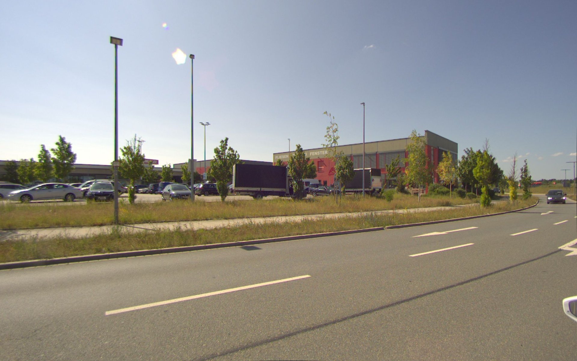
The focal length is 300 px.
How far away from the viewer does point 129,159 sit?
19.0 metres

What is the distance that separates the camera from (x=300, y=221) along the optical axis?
39.9 ft

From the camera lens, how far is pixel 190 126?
21.7m

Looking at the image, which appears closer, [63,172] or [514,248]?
[514,248]

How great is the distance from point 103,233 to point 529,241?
12333mm

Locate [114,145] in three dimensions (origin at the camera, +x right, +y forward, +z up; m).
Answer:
(-7.17, 12.02, 1.46)

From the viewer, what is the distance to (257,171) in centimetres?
2832

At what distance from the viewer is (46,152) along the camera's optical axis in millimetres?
35069

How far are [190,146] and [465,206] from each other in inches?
805

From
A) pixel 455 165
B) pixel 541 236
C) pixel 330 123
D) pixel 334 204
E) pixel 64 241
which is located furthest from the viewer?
pixel 455 165

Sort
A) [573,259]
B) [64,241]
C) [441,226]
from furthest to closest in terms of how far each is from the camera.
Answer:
[441,226] > [64,241] > [573,259]

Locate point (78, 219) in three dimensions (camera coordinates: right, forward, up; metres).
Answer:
(-8.31, 11.58, -1.38)

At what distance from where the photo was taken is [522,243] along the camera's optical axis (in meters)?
8.01

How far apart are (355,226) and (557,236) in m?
6.26

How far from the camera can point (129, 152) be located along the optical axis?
62.9ft

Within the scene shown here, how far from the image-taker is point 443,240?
865 centimetres

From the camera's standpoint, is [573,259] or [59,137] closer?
[573,259]

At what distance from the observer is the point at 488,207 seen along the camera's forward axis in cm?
2111

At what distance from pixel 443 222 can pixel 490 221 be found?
235 cm

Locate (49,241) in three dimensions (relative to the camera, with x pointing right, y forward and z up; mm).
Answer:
(-6446, 7900, -1497)

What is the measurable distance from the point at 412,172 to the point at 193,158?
70.6 feet

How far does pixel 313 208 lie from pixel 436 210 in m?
7.48
